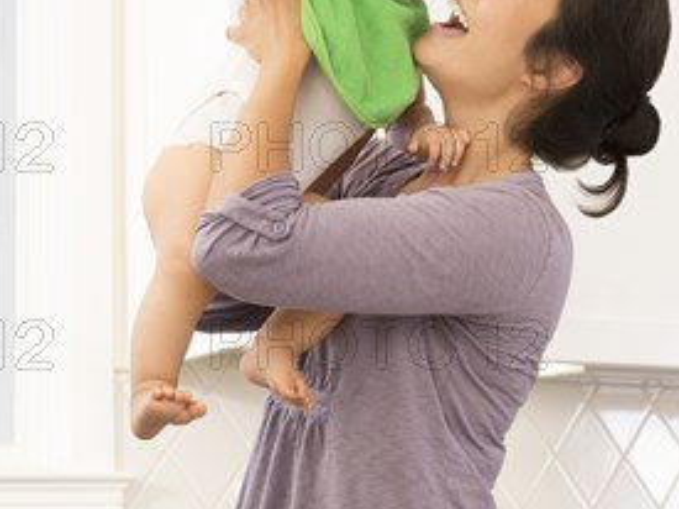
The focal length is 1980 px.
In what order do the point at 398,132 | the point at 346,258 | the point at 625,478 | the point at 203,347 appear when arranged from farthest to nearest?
the point at 625,478 > the point at 203,347 > the point at 398,132 > the point at 346,258

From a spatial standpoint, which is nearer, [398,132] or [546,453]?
[398,132]

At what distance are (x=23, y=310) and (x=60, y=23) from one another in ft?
1.68

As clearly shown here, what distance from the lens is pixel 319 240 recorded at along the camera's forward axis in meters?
1.68

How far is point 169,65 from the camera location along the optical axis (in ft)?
11.0

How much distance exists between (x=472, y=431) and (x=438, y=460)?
0.07m

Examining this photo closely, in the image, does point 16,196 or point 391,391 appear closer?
point 391,391

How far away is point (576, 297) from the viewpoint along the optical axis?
11.2 feet

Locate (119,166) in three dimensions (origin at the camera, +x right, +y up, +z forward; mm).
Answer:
(-384, 154, 3490)

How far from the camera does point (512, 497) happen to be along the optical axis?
146 inches

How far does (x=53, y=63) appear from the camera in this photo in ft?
11.5

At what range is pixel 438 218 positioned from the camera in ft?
5.63

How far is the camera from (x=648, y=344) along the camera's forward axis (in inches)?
137

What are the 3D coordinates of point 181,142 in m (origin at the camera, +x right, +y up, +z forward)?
(-0.15, 0.11, 1.94)

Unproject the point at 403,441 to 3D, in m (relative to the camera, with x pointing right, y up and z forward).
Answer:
(0.06, -0.17, 1.79)

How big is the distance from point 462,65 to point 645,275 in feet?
5.48

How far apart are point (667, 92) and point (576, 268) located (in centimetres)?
43

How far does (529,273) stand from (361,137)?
27 centimetres

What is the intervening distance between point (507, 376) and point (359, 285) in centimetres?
24

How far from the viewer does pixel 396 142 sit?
6.70ft

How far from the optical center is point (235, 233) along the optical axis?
1.69 m

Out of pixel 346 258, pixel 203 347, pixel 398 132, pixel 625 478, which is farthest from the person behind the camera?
pixel 625 478

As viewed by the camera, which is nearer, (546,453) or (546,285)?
(546,285)
